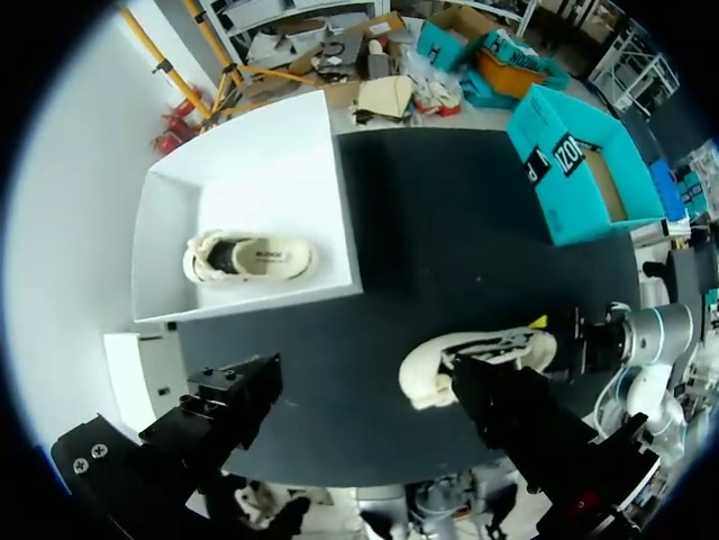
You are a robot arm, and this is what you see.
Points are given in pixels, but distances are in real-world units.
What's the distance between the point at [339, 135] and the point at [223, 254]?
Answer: 12.2 inches
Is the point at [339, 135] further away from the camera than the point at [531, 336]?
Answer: Yes
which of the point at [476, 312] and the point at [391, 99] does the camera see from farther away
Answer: The point at [391, 99]
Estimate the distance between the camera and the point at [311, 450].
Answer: 13.4 inches
